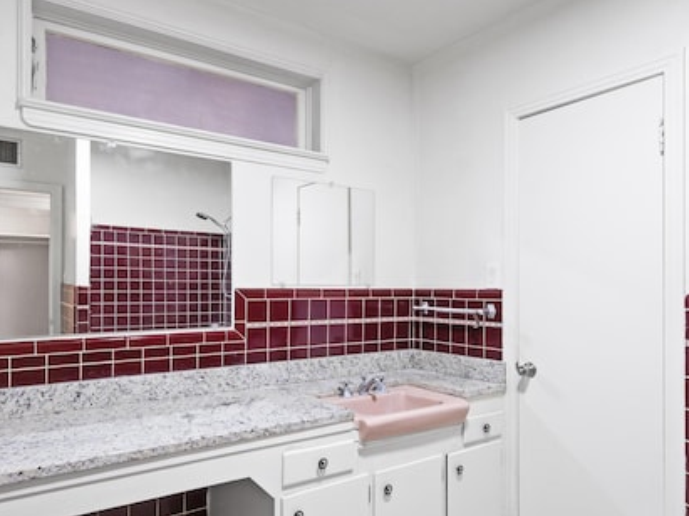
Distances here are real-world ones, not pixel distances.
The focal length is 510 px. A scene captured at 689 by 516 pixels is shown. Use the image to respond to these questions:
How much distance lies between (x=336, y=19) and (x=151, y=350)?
169 centimetres

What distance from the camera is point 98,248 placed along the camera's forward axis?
1931 mm

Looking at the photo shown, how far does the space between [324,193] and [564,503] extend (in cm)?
174

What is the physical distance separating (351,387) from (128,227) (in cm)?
113

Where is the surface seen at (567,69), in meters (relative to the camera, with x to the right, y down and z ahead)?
(0.93, -0.78, 2.12)

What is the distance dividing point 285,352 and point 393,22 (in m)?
1.63

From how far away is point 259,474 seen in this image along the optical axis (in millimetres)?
1599

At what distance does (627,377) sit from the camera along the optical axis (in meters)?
1.85

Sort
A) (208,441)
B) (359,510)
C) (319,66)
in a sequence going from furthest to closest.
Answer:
(319,66)
(359,510)
(208,441)

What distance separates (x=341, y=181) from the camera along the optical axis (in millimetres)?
2572

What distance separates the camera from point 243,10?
7.46 feet

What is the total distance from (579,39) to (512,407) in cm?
160

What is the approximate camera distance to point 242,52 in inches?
89.3

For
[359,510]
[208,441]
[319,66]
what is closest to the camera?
[208,441]

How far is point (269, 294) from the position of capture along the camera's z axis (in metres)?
2.30

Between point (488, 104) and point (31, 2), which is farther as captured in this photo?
point (488, 104)

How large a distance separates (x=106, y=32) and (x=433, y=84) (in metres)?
1.58

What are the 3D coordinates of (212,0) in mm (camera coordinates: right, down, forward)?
(-552, -1073, 2194)

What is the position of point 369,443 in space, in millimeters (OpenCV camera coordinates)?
(94, 689, 1836)

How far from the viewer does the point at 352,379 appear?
2.44m

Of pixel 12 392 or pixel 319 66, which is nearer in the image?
pixel 12 392

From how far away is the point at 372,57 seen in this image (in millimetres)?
2712

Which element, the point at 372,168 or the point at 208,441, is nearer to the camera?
the point at 208,441
